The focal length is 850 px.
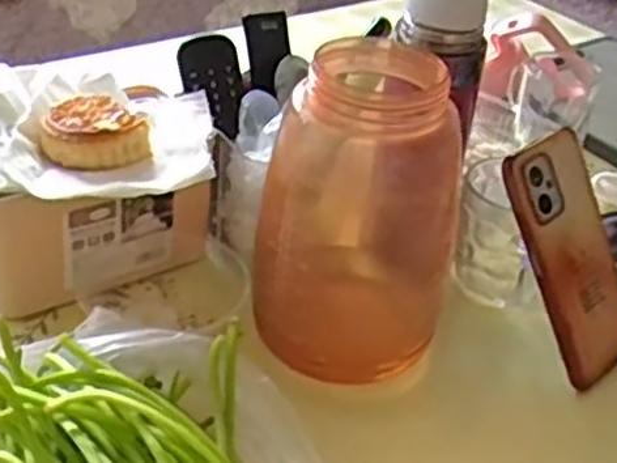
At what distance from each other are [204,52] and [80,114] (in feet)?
0.369

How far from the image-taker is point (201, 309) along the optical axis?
0.588 meters

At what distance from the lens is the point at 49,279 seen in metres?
0.555

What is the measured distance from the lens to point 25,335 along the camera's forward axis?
21.90 inches

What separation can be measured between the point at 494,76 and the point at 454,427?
17.82 inches

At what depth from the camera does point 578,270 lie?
0.554m

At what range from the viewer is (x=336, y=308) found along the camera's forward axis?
1.628 feet

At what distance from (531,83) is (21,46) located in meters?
0.827

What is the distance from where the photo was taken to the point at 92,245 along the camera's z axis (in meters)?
0.566

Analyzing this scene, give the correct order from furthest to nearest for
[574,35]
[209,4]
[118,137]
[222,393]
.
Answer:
[209,4] > [574,35] > [118,137] > [222,393]

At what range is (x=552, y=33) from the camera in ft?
2.733

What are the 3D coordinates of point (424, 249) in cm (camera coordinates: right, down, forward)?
(6.7, 1.0, 49.3)

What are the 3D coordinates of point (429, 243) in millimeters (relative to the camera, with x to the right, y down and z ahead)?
(70, 7, 490)

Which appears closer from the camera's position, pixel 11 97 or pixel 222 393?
pixel 222 393

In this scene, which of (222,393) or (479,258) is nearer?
(222,393)

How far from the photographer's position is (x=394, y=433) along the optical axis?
1.873 ft

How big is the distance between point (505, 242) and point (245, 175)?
184 mm

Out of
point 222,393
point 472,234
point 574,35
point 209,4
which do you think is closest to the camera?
point 222,393

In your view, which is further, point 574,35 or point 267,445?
point 574,35

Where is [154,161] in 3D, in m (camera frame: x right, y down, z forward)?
(-0.098, -0.045, 0.545)

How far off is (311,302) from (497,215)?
15.9cm

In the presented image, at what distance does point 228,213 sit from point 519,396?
237 mm

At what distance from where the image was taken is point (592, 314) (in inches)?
21.87
